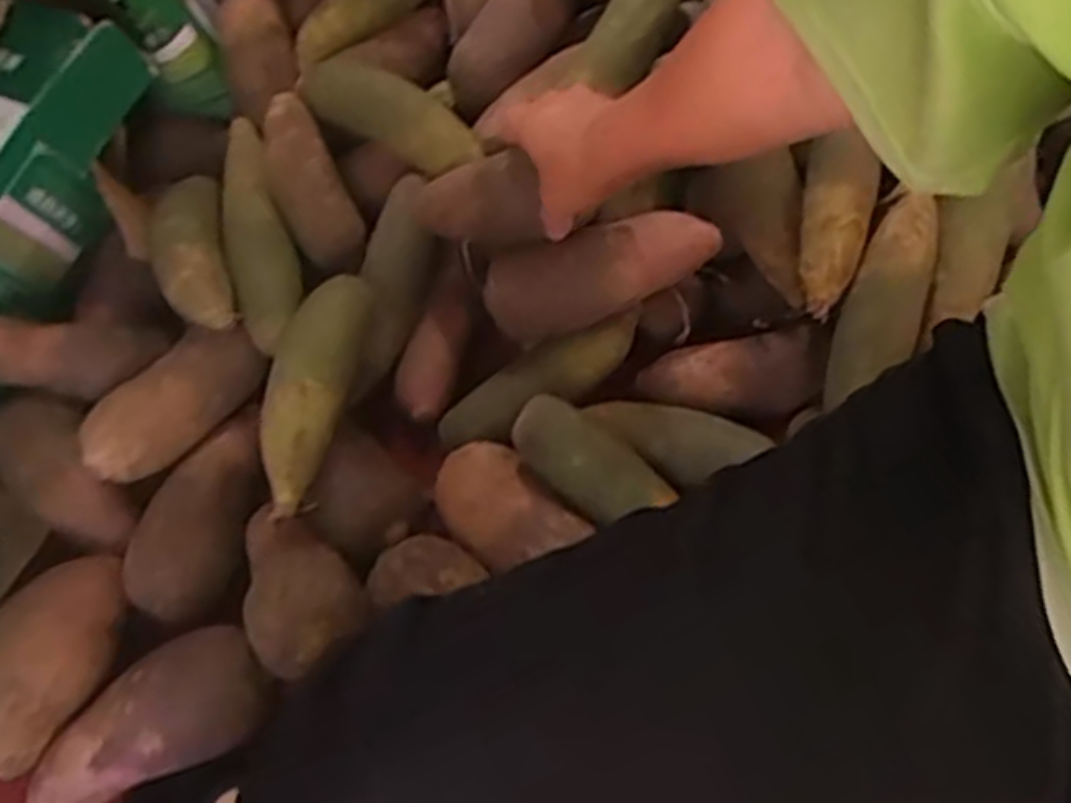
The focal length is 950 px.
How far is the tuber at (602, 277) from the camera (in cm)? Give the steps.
Opposite edges: (486, 306), (721, 236)
True size ≈ 18.8 cm
Size in pixels = sqrt((721 - 486)^2 + (306 - 236)^2) = 245 px
Distance from the camera = focal length * true size / size in pixels = 950 * 18.8 / 245 = 72.9 cm
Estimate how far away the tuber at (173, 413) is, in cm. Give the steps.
Opposite edges: (88, 468), (249, 338)
True size ≈ 15.9 cm
Size in pixels = sqrt((249 - 88)^2 + (468 - 338)^2) = 207 px
Distance from the camera = focal length * true size / size in pixels = 950 * 15.9 / 207 = 73.0 cm
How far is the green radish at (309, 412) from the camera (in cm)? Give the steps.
Opposite edges: (356, 275), (275, 517)
True size ≈ 18.9 cm
Size in pixels = sqrt((356 - 275)^2 + (517 - 275)^2) = 255 px
Distance from the camera = focal length * true size / size in pixels = 950 * 18.9 / 255 = 70.4 cm
